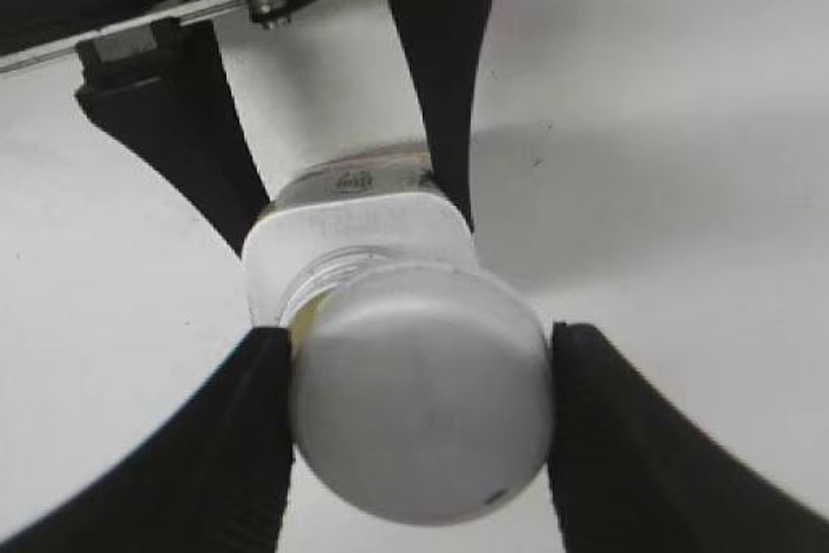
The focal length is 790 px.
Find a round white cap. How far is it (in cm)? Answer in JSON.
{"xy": [421, 391], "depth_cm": 11.1}
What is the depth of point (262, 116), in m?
0.267
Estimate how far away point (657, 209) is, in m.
0.278
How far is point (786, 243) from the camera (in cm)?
28.2
